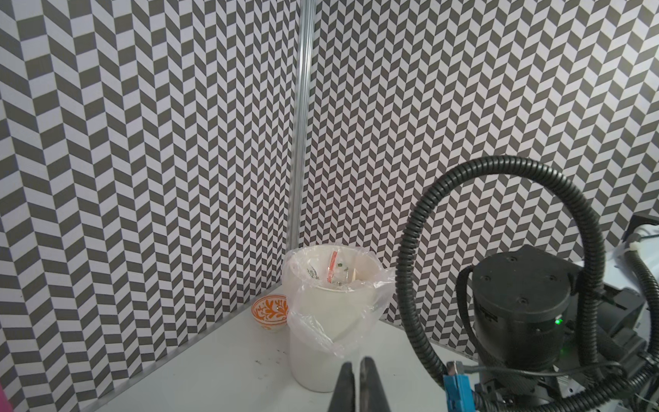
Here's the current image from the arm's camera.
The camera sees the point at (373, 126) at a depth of 71 cm.
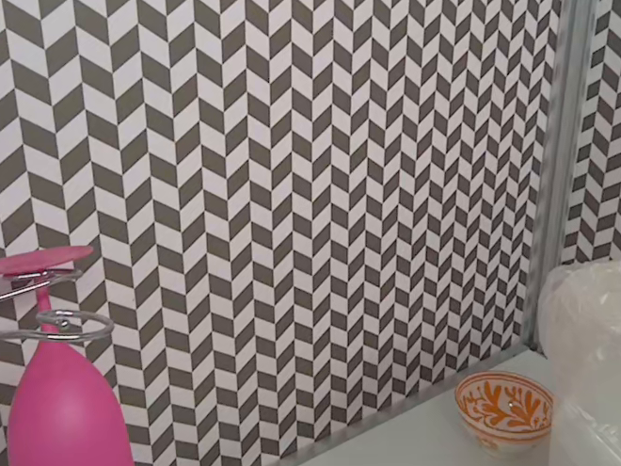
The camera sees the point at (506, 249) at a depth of 84 cm.
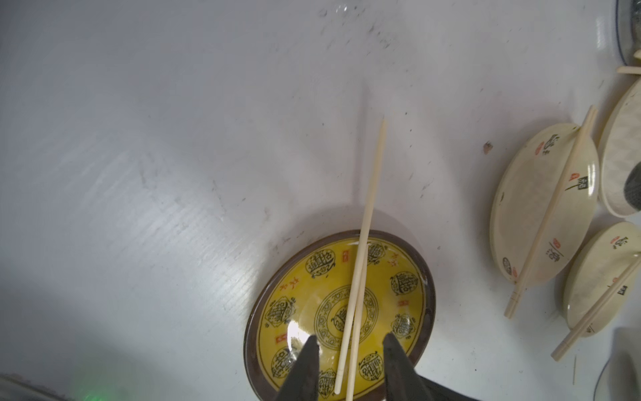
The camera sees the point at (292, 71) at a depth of 14 cm.
